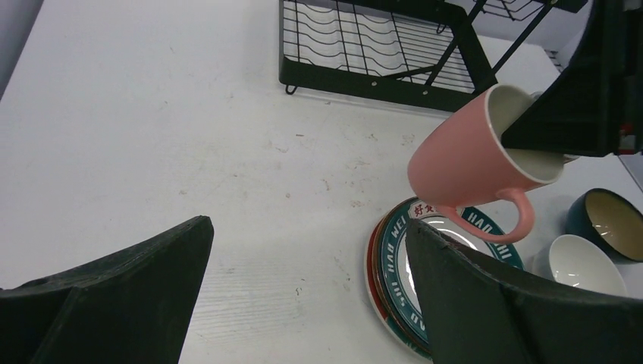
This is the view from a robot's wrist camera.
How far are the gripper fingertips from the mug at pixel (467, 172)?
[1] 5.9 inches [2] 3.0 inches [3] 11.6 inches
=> [1] 5.9 inches
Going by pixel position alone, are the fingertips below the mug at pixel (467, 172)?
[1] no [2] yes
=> [2] yes
